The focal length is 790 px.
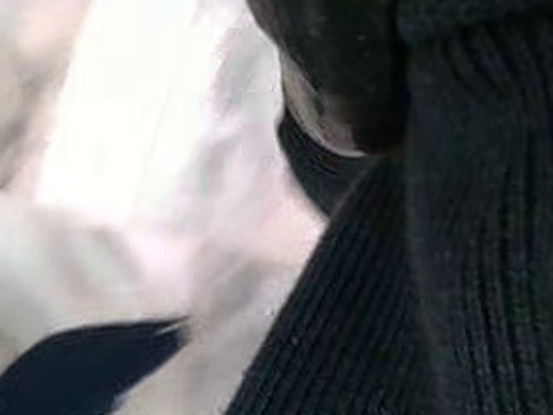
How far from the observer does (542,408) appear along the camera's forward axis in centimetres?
6.4

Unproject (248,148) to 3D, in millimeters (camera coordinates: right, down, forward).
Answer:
(-27, -61, 845)

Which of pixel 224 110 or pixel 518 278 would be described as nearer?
pixel 518 278

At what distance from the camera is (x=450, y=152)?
6.2cm

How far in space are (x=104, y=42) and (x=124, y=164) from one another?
130 mm

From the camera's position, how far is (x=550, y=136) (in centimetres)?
5.8

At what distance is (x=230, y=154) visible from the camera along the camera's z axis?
855 mm

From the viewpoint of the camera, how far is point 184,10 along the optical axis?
32.75 inches

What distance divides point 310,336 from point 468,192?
0.030m

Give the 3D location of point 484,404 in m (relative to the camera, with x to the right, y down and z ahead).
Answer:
(0.017, 0.017, 0.066)

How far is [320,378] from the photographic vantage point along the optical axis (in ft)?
0.273

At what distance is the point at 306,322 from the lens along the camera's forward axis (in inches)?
3.37

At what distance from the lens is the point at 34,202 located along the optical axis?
3.142 feet

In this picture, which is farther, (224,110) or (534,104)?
(224,110)

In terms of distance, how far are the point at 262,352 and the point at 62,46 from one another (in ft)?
2.804

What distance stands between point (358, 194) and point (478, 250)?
2.4 centimetres

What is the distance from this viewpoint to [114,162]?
90.6 centimetres

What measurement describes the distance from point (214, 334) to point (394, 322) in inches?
33.51

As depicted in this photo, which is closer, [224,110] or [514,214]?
[514,214]

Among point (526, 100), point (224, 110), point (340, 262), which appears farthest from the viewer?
point (224, 110)

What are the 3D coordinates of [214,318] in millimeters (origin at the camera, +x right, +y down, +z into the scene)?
(-66, 122, 914)

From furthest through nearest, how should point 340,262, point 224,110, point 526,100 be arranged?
1. point 224,110
2. point 340,262
3. point 526,100
